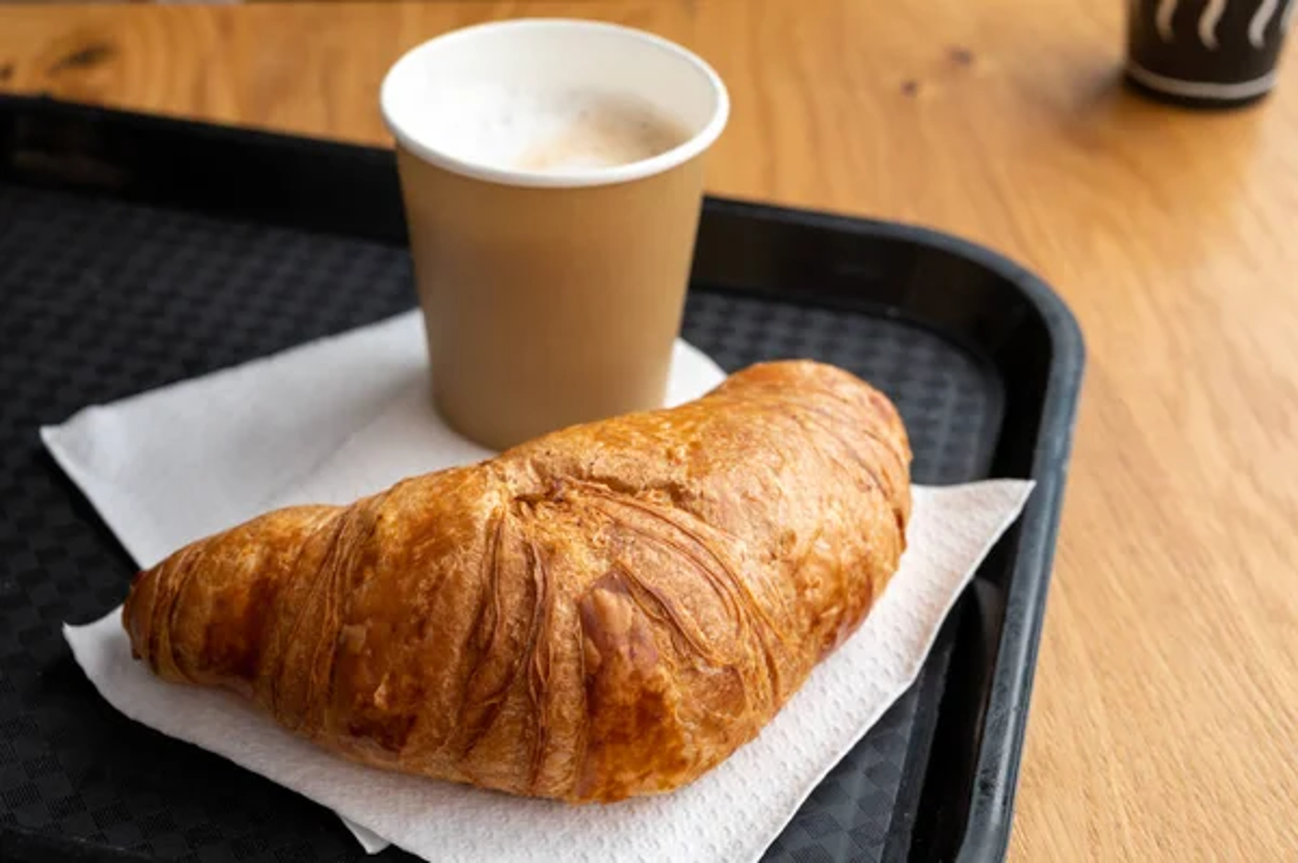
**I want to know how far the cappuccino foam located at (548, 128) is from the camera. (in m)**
0.51 m.

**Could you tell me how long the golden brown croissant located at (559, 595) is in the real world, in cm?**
15 cm.

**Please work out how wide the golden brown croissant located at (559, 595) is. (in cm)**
7 cm.

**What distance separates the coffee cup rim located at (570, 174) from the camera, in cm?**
47 cm.

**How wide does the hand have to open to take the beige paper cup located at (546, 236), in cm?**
7 cm.

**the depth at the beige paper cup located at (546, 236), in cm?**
48 cm.

